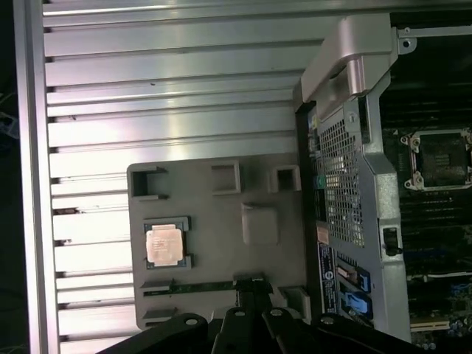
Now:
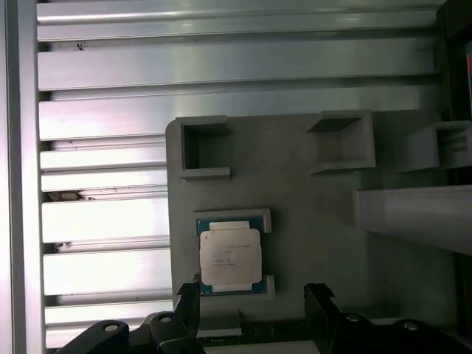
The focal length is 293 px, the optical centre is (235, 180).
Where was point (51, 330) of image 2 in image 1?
[61, 292]
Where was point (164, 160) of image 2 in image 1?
[126, 188]
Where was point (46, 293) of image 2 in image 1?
[56, 270]
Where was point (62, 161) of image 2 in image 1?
[65, 189]
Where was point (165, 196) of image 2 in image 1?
[127, 210]
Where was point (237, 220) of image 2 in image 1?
[168, 224]
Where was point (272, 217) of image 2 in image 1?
[189, 222]
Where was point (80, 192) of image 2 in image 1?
[76, 208]
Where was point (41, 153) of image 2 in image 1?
[52, 185]
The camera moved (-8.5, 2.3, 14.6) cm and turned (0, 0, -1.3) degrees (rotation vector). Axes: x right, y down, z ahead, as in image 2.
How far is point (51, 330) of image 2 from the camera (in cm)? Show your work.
Match in image 1: (61, 292)
Lens distortion: small
With the camera's turn undone = (61, 292) rotated by (0, 0, 1.3) degrees = (59, 288)
Parallax in y = 288 - 330 = -42 px
Pixels from centre = 288 - 180 = 108 px
Depth = (focal length · move down - pixels from centre · move ahead) / parallax = (293 · 2.3 - 108 · 14.6) / (-42) = (673.9 - 1576.8) / (-42) = -902.9 / (-42) = 21.5 cm
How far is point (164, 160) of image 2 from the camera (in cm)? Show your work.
Match in image 1: (126, 188)
Lens distortion: small
With the camera's turn undone = (126, 188) rotated by (0, 0, 1.3) degrees = (126, 186)
Parallax in x = 126 - 164 = -38 px
Pixels from centre = 126 - 235 = -109 px
Depth = (focal length · move right - pixels from centre · move ahead) / parallax = (293 · (-8.5) - (-109) · 14.6) / (-38) = (-2490.5 - (-1591.4)) / (-38) = -899.1 / (-38) = 23.7 cm
